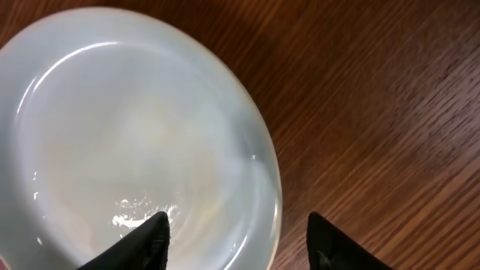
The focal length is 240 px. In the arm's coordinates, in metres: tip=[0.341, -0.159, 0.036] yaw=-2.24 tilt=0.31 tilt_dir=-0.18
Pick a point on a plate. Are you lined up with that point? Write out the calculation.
Plate: pixel (136, 135)
Spot straight below the gripper: (249, 185)
Gap right in the image ≈ -0.066 m
Gap up in the image ≈ 0.027 m
Image right, in the arm's axes = (cos(yaw), sin(yaw)) = (cos(-2.24), sin(-2.24)) = (-0.620, -0.784)
Image up, in the arm's axes = (-sin(yaw), cos(yaw)) = (0.784, -0.620)
Move = gap right × image right + gap up × image up = -0.066 × (-0.620, -0.784) + 0.027 × (0.784, -0.620) = (0.062, 0.035) m
New position = tip + move = (0.341, -0.159) + (0.062, 0.035) = (0.403, -0.124) m
Distance to move = √(0.062² + 0.035²) = 0.071 m
Lined up (within 0.02 m)? 0.071 ≥ 0.02, so no
